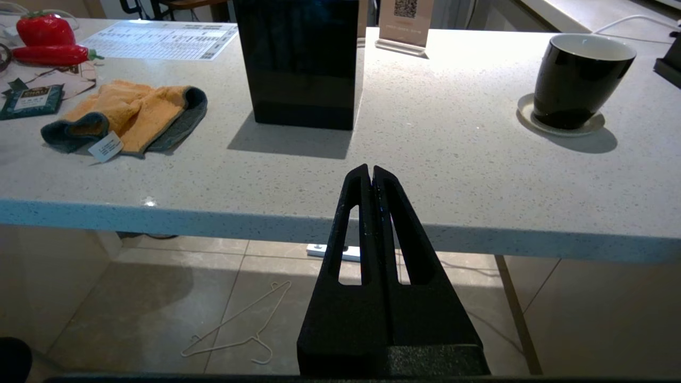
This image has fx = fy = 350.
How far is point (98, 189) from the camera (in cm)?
32.3
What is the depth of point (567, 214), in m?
0.329
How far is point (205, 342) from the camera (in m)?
1.168
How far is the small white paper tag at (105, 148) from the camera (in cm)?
33.9
